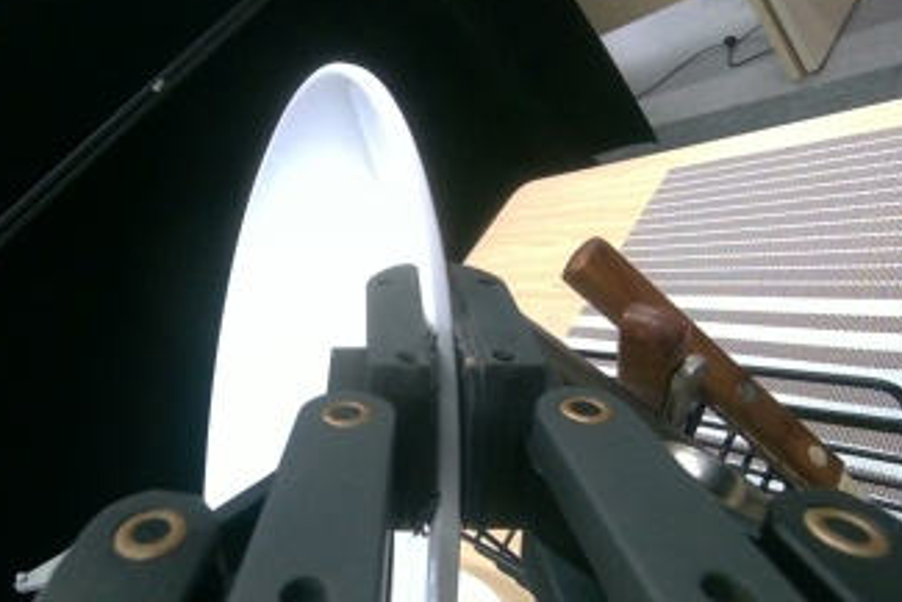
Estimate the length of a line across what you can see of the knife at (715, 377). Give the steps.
Real span: about 1.3 cm
Endpoints: (702, 393), (732, 360)
Span in the image = sqrt((732 - 702)^2 + (393 - 360)^2) = 45 px
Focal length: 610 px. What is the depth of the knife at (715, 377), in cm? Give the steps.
Distance from the camera = focal length * real span / span in the image = 610 * 1.3 / 45 = 17.6 cm
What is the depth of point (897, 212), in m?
0.35
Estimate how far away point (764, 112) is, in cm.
155.5
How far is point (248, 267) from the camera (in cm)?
25.1
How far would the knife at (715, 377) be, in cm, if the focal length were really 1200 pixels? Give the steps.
Distance from the camera = focal length * real span / span in the image = 1200 * 1.3 / 45 = 34.7 cm
